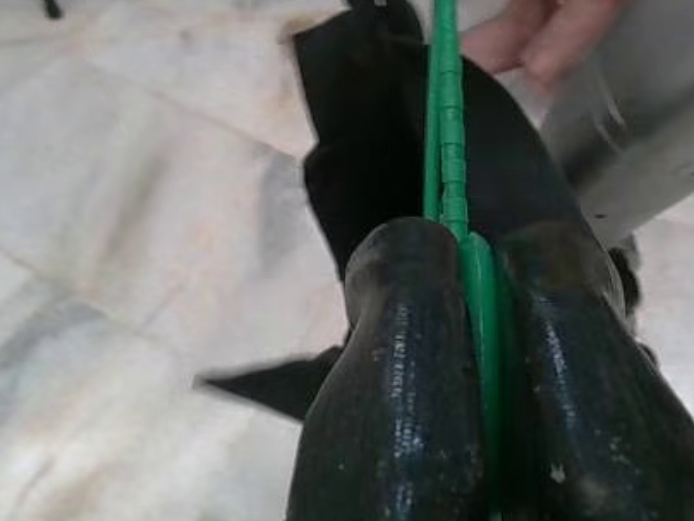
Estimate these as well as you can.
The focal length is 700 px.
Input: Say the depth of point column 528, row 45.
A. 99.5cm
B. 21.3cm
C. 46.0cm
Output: A
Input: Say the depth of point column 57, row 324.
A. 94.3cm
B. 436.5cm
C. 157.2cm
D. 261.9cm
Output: A
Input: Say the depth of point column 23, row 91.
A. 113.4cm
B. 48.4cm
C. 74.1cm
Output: A
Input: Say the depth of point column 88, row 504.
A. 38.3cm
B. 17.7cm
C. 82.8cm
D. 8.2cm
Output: C
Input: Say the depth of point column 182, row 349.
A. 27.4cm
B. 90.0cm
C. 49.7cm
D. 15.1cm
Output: B
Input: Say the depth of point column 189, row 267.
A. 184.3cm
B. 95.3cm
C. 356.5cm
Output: B
